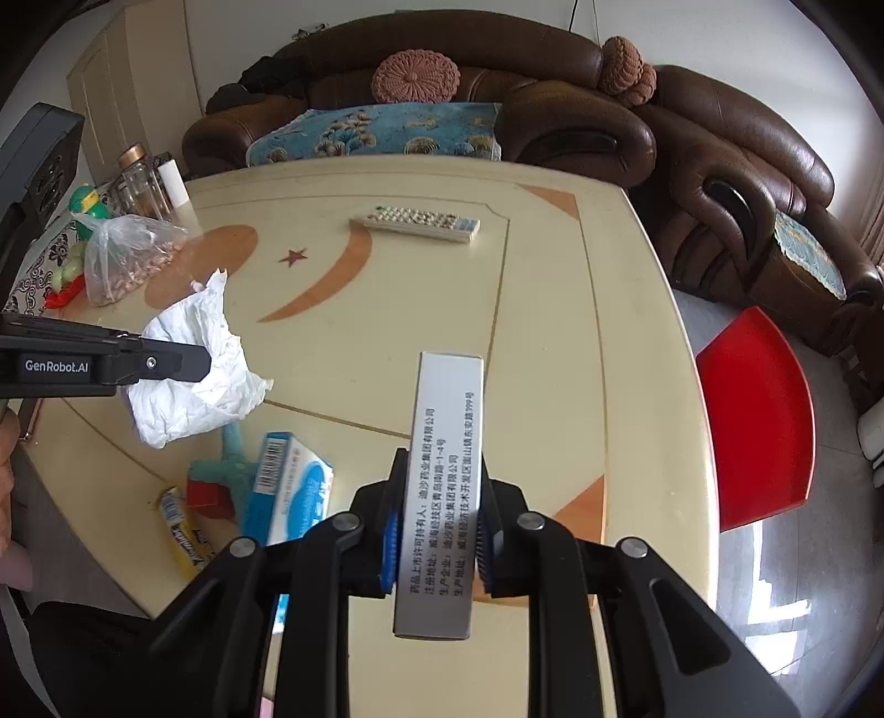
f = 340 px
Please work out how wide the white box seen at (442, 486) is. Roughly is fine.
Approximately 20 mm.
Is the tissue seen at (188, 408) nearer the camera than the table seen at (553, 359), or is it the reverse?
The tissue.
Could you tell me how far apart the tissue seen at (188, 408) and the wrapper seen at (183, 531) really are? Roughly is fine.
Approximately 113 mm.
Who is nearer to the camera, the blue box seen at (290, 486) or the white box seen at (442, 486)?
The white box.
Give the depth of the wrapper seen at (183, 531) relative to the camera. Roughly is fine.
Approximately 165 mm.
